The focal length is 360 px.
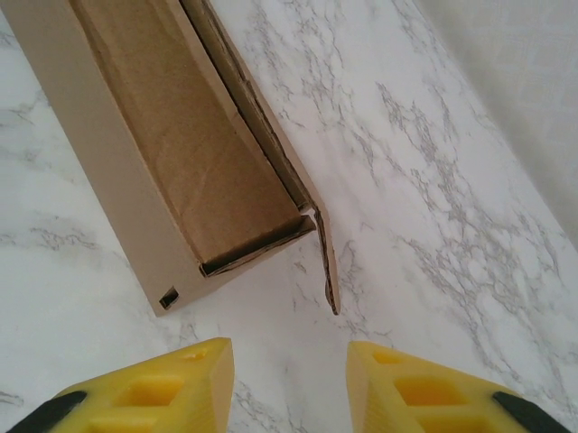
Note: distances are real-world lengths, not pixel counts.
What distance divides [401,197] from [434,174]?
0.224 feet

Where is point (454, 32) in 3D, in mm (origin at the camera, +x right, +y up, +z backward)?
(249, 282, -528)

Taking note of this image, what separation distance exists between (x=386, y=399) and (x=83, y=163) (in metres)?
0.269

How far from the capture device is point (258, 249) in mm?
136

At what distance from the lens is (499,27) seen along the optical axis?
0.481m

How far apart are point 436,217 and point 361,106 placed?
155 millimetres

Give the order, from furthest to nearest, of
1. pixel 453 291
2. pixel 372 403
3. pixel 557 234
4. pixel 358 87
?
1. pixel 557 234
2. pixel 358 87
3. pixel 453 291
4. pixel 372 403

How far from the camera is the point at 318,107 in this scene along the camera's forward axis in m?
0.385

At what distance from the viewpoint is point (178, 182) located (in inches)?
5.09

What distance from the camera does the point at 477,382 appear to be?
6.7cm

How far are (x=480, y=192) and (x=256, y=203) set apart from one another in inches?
16.02

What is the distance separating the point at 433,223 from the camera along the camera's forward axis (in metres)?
0.402

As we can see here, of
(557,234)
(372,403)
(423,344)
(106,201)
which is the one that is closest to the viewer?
(372,403)

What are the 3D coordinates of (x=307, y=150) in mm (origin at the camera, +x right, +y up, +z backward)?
(19, 70, -361)

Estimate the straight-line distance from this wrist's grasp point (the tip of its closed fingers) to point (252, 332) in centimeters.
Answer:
19.9

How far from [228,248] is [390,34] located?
46.5 cm

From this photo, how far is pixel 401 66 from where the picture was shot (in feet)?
1.532

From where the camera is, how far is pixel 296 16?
16.36 inches

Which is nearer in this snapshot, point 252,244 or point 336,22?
point 252,244

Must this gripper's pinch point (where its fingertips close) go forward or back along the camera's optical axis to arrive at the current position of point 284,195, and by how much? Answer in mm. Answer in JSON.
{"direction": "forward", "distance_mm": 47}

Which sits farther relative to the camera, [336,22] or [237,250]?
[336,22]

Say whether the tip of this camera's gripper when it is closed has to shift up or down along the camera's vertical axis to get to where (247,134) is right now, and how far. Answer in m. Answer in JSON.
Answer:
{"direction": "up", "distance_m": 0.070}

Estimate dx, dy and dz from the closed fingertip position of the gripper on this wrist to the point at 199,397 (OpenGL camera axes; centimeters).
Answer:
(-1.7, 0.4, 3.0)

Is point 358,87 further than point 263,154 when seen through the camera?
Yes

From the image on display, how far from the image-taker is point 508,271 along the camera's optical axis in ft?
1.404

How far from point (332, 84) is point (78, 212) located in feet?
0.960

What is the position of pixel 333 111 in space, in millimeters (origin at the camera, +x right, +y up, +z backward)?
(50, 119, -392)
